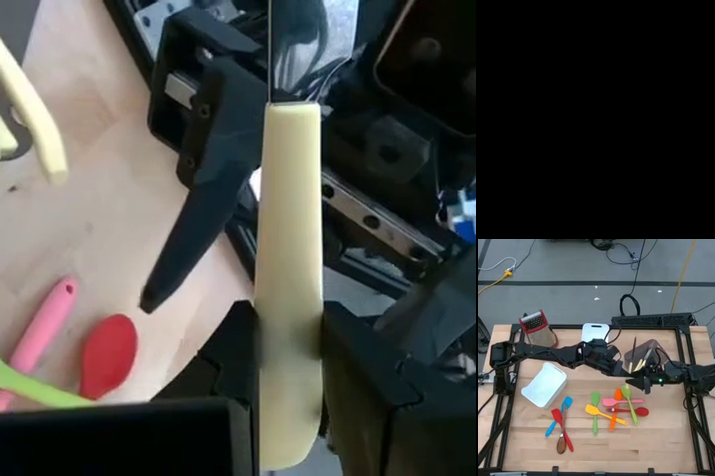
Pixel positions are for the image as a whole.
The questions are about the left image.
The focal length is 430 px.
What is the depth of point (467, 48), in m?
0.131
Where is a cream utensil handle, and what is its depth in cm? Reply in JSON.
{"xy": [289, 266], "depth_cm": 9.3}
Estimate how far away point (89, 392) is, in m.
0.282
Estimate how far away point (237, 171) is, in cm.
13.1
